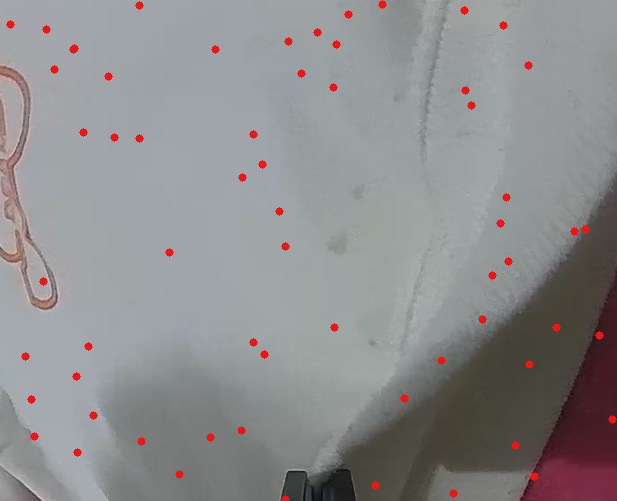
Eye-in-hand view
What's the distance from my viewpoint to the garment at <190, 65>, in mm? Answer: roughly 195 millimeters
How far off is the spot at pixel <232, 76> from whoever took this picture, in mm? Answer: roughly 183 millimeters
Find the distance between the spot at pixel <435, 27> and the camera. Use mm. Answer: roughly 131 millimeters
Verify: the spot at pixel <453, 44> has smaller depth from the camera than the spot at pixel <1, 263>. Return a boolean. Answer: true
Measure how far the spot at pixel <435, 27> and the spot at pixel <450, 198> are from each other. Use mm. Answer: roughly 36 millimeters
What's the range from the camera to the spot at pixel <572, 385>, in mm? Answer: roughly 143 millimeters
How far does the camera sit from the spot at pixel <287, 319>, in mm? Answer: roughly 205 millimeters
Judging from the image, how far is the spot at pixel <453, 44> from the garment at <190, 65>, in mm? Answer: roughly 93 millimeters
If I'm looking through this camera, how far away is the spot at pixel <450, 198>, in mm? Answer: roughly 139 millimeters
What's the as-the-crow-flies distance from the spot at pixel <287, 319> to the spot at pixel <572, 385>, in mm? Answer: roughly 92 millimeters
